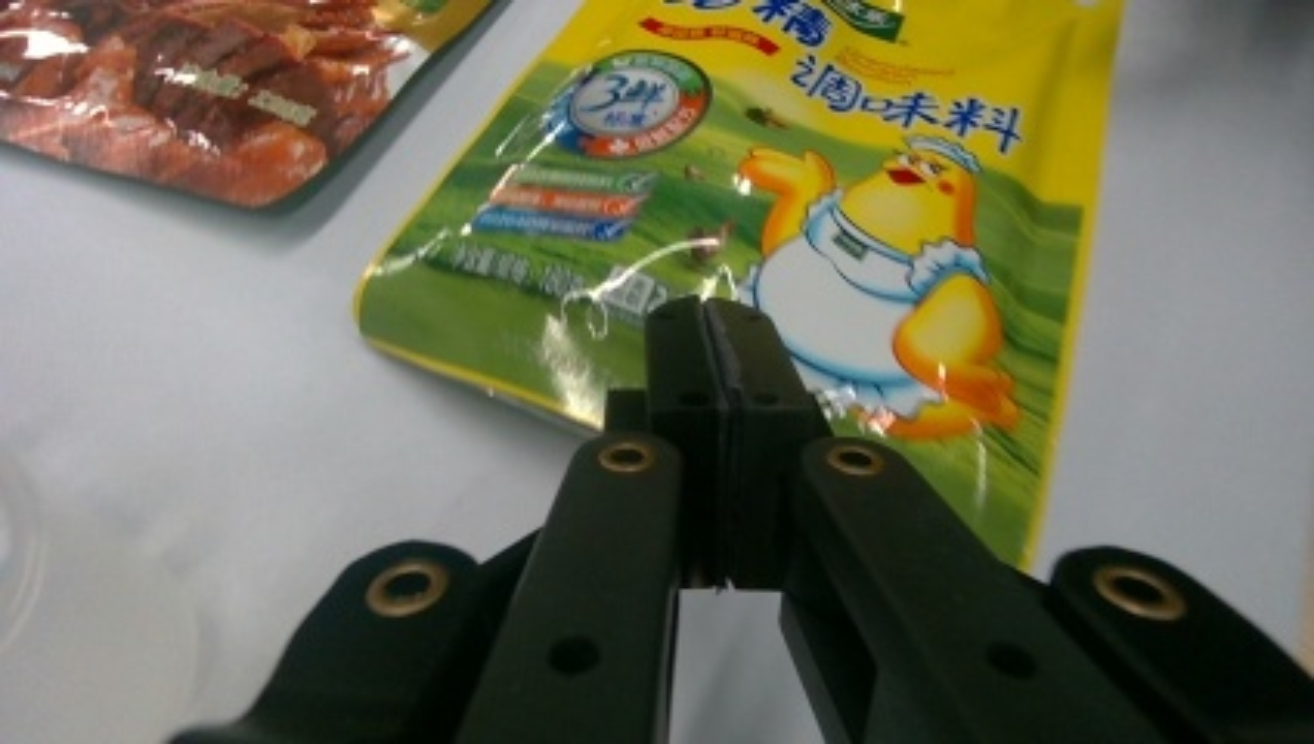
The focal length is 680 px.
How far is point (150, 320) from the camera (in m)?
0.161
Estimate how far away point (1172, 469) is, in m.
0.142
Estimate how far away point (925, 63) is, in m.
0.177
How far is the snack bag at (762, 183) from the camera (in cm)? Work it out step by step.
Actual size: about 14.4 cm
Opposite edges: (507, 102), (1077, 285)
Apparent size = sqrt((1077 - 507)^2 + (285 - 102)^2) = 599 px
Depth = focal length * actual size / apparent size = 680 * 14.4 / 599 = 16.3 cm
